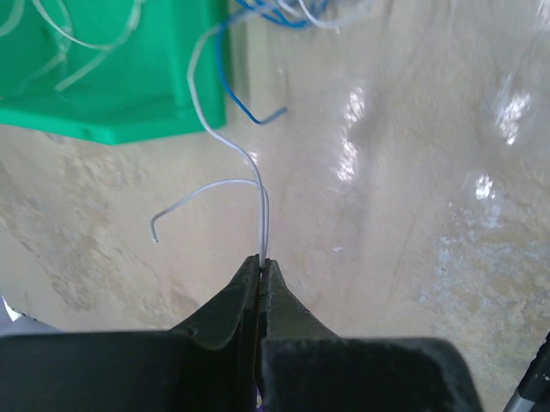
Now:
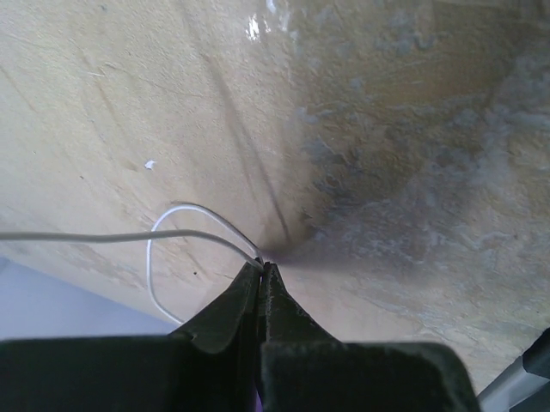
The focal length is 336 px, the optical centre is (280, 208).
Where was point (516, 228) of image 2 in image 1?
[521, 297]
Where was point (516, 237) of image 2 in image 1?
[520, 302]
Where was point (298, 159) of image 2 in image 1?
[433, 258]
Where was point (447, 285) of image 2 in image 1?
[484, 331]
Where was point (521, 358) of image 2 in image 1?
[518, 387]
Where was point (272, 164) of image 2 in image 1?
[418, 258]
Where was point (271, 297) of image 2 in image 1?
on the gripper
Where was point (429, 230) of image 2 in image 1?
[483, 297]
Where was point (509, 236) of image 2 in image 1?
[517, 301]
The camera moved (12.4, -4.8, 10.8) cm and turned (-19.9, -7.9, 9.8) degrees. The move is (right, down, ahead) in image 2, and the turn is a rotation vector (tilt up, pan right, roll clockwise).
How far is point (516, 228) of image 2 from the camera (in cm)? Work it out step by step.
Same point in image 1: (521, 297)
Lens distortion: small
Without the rotation = (521, 297) rotated by (19.9, 7.9, -9.8) degrees = (599, 131)
Parallax in y = 131 - 228 = -97 px
Pixels from centre = 131 - 208 = -77 px
Depth = (focal length · move down - pixels from centre · move ahead) / parallax = (336 · (-4.8) - (-77) · 10.8) / (-97) = (-1612.8 - (-831.6)) / (-97) = -781.2 / (-97) = 8.1 cm
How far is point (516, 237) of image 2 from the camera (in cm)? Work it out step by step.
Same point in image 1: (520, 302)
Lens distortion: small
Without the rotation = (520, 302) rotated by (19.9, 7.9, -9.8) degrees = (597, 137)
Parallax in y = 137 - 237 = -100 px
Pixels from centre = 137 - 208 = -71 px
Depth = (focal length · move down - pixels from centre · move ahead) / parallax = (336 · (-4.8) - (-71) · 10.8) / (-100) = (-1612.8 - (-766.8)) / (-100) = -846 / (-100) = 8.5 cm
